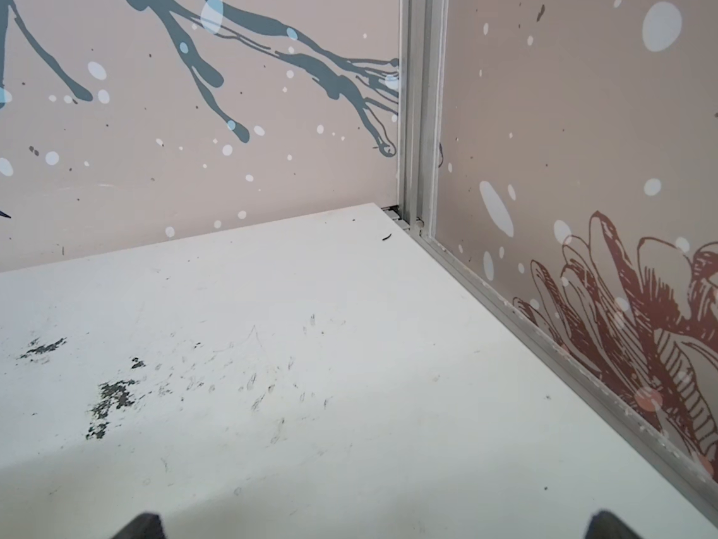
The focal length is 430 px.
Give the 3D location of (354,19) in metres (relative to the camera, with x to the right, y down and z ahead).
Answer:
(-0.004, -0.243, 0.457)

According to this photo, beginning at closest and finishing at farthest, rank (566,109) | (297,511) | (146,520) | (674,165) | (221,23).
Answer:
1. (146,520)
2. (297,511)
3. (674,165)
4. (566,109)
5. (221,23)

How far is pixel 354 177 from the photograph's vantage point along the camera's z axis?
0.53m

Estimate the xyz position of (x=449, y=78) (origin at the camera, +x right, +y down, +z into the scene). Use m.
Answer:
(0.095, -0.184, 0.445)

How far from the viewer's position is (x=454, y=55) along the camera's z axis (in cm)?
43.0

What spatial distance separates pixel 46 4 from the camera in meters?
0.38

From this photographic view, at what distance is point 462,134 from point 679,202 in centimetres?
23.2

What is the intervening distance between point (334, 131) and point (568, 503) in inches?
16.29

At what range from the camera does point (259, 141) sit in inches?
18.89

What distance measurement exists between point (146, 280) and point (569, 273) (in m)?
0.38

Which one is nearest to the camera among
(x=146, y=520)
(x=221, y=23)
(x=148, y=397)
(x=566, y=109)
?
(x=146, y=520)

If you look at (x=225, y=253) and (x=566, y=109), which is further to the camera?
(x=225, y=253)

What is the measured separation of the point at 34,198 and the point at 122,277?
0.12m

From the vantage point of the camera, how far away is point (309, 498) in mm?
220

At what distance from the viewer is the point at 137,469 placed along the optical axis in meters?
0.24

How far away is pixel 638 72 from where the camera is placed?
0.26 m

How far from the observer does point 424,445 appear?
24.5 centimetres

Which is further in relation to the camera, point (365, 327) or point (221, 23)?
point (221, 23)

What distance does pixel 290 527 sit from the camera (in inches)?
8.18

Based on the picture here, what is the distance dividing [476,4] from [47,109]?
397 mm

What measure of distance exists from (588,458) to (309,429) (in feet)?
0.53

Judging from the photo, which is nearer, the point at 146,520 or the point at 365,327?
the point at 146,520

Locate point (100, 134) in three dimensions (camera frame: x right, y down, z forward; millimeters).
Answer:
(-248, -121, 427)
